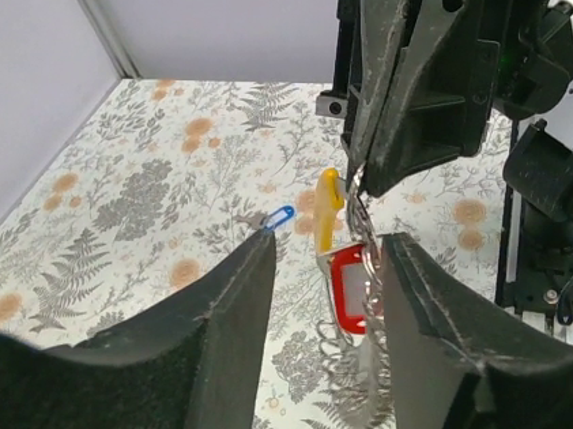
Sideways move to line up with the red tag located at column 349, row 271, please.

Maybe 0.008 m right.

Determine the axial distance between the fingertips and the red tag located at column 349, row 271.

Still 0.014 m.

